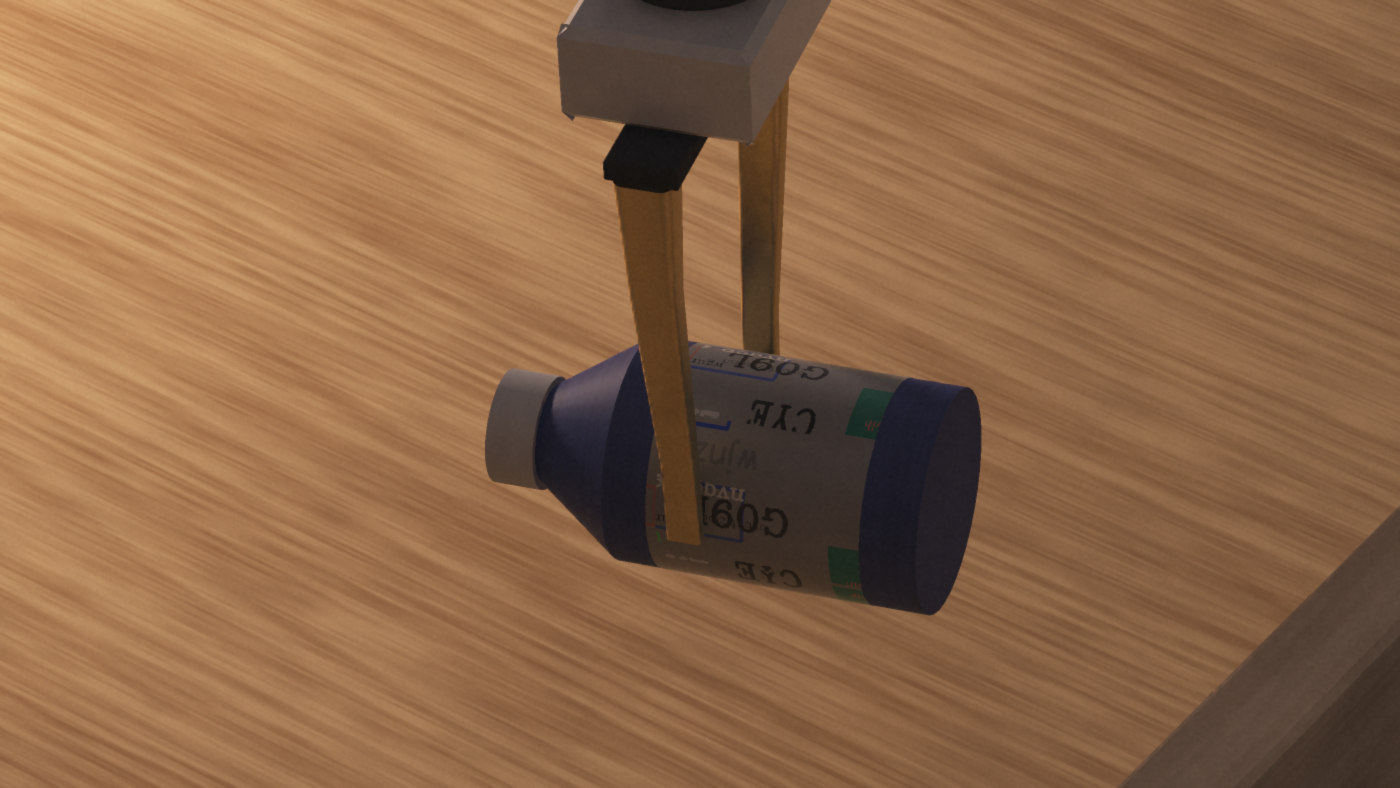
| depth to the bottle @ (x=770, y=471) (cm) | 152 |
| closest to lens, the spot at (x=985, y=495) or the spot at (x=653, y=547) | spot at (x=653, y=547) |
| d(the spot at (x=679, y=435), the bottle @ (x=770, y=471)) (cm) | 3 |
| depth to the spot at (x=433, y=326) (cm) | 215 |
| viewer distance to the spot at (x=679, y=435) (cm) | 150 |
| measured depth of the spot at (x=827, y=205) (cm) | 222 |
| the spot at (x=126, y=29) depth (from camera) (cm) | 229 |
| range to the spot at (x=815, y=437) (cm) | 152 |
